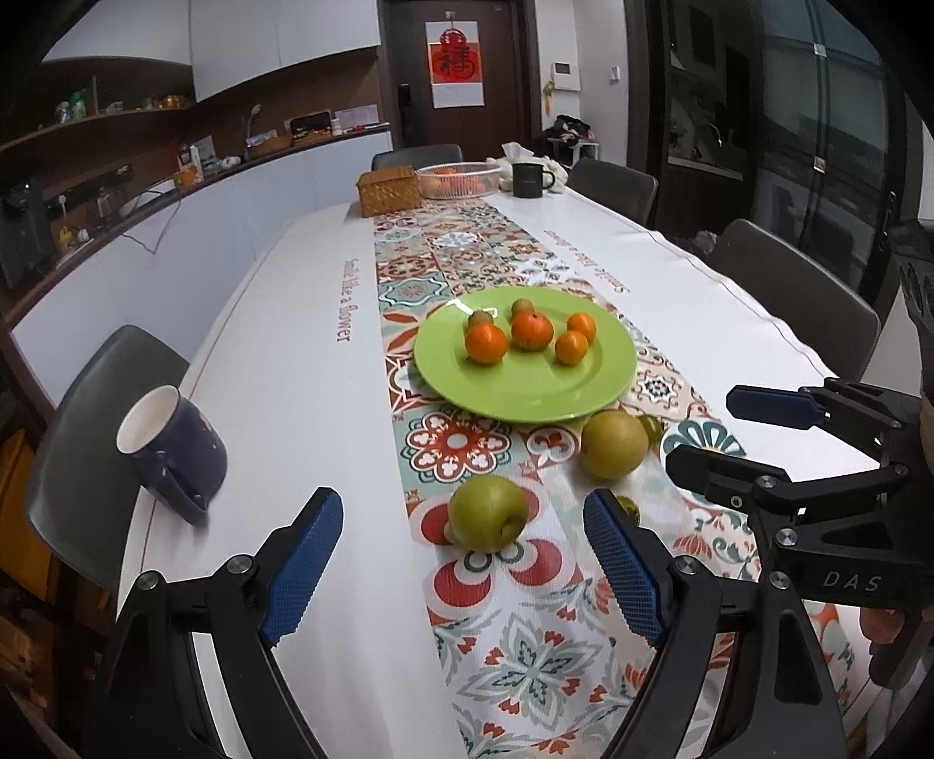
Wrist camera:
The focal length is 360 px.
Q: Swiping on a touchscreen showing this image from the dark mug at (176, 452) straight over to the patterned runner at (543, 665), would the swipe go left or right?
Options: right | left
A: right
Q: Should the camera swing left or right to bring the dark mug at (176, 452) toward the centre of the view?
Options: left | right
A: left
